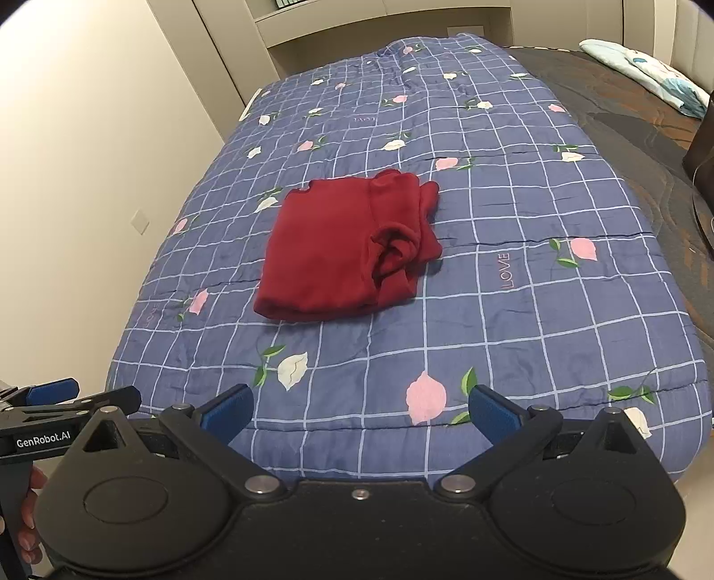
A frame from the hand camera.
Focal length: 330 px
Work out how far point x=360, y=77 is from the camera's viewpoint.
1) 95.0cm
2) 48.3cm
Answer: 1)
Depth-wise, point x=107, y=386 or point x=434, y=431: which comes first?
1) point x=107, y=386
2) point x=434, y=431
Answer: 2)
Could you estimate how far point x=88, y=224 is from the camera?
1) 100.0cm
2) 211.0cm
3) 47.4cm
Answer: 1)
